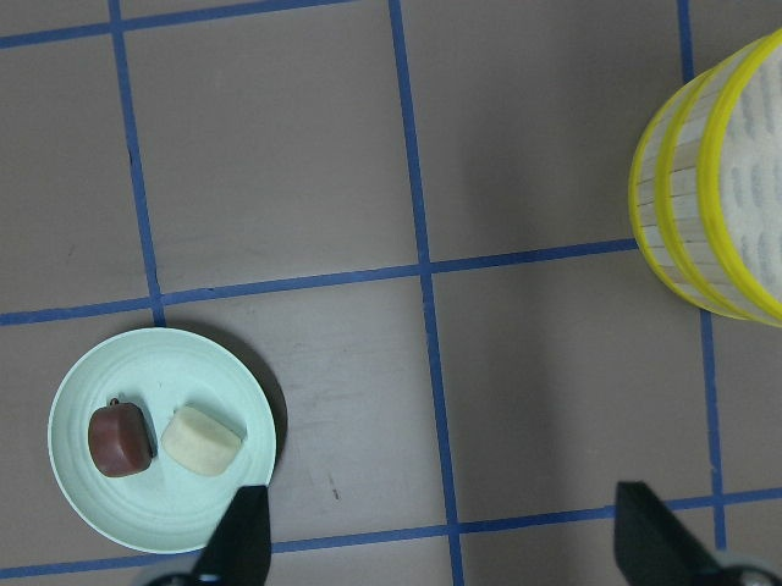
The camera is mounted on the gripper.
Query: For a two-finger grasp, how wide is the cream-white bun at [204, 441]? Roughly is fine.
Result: 6 centimeters
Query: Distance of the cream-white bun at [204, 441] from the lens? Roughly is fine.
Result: 47 centimeters
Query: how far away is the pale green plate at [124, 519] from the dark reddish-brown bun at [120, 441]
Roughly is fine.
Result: 9 centimeters
